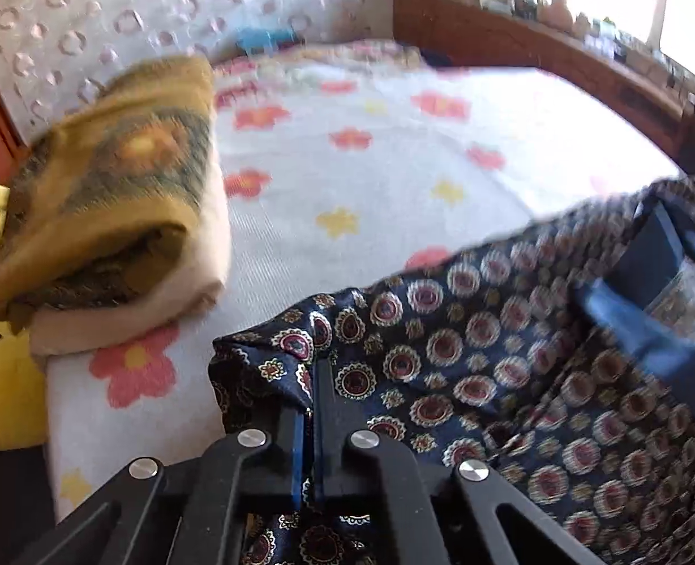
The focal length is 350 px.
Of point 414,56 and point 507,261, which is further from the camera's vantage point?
point 414,56

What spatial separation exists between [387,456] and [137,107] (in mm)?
258

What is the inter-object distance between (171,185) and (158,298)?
0.053 meters

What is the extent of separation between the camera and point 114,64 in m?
1.240

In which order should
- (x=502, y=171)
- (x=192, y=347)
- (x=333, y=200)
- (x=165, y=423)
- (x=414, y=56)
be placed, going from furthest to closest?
(x=414, y=56) → (x=502, y=171) → (x=333, y=200) → (x=192, y=347) → (x=165, y=423)

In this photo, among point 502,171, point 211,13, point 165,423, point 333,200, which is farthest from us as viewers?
point 211,13

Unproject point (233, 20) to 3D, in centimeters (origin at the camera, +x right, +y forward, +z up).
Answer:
(-56.8, 141.0, 142.1)

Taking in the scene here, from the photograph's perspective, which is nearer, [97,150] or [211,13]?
[97,150]

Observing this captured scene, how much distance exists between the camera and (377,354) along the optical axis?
138 millimetres

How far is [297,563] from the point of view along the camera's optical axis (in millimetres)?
83

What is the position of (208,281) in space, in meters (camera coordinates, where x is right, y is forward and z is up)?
(-0.065, 0.154, 0.000)

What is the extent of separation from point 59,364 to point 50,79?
78.22 inches

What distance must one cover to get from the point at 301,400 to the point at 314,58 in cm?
136.8

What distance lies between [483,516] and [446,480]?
0.016 meters

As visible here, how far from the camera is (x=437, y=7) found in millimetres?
1428

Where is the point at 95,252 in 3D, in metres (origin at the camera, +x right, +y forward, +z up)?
(-0.110, 0.124, 0.014)

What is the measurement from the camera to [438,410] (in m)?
0.128

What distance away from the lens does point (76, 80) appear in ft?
3.832

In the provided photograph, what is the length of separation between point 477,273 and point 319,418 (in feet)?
0.343

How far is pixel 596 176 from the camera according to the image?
0.816 ft

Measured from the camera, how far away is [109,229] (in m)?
0.123

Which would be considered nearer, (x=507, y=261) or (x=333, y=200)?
(x=507, y=261)

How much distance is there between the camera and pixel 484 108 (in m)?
0.310
